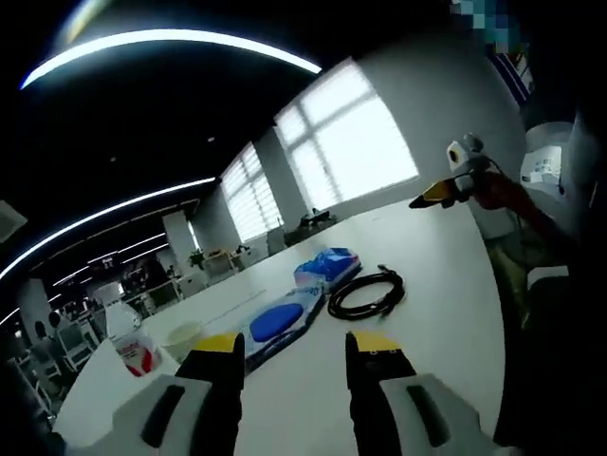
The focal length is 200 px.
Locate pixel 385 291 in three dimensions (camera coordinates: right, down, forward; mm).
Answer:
(146, 90, 318)

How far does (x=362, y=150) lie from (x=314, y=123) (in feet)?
2.931

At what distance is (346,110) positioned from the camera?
224.8 centimetres

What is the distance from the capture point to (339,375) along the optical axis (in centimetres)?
17.6

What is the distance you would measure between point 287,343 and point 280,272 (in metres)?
0.493

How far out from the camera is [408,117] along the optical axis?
1735 millimetres

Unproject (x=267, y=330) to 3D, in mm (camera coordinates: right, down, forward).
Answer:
(-54, 148, 301)

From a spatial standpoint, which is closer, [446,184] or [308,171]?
[446,184]

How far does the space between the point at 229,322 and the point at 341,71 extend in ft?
10.035

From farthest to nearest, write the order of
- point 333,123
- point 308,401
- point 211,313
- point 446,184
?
point 333,123 → point 211,313 → point 446,184 → point 308,401

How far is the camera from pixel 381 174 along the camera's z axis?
7.414 ft

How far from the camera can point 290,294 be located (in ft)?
1.383

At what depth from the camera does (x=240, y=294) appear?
64.0 cm

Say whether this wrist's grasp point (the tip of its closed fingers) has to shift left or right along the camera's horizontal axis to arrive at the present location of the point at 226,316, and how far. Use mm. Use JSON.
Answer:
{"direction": "left", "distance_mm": 194}

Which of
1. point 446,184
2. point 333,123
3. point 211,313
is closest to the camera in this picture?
point 446,184

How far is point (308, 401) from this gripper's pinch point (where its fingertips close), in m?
0.114

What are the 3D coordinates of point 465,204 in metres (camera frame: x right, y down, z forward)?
(0.647, -0.135, 0.589)

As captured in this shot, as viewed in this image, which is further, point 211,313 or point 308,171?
point 308,171

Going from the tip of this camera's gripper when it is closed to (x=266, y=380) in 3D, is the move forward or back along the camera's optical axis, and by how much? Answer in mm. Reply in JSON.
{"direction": "forward", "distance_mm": 77}

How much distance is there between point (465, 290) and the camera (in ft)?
0.663

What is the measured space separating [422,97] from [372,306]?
2441 millimetres

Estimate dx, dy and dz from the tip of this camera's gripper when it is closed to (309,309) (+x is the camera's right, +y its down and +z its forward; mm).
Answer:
(17, 72, 213)

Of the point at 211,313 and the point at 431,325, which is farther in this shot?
the point at 211,313

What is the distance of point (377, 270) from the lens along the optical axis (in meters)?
0.424

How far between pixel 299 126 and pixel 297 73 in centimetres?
91.3

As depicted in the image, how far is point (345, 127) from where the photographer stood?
236.0 cm

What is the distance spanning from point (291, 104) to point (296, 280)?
3280 millimetres
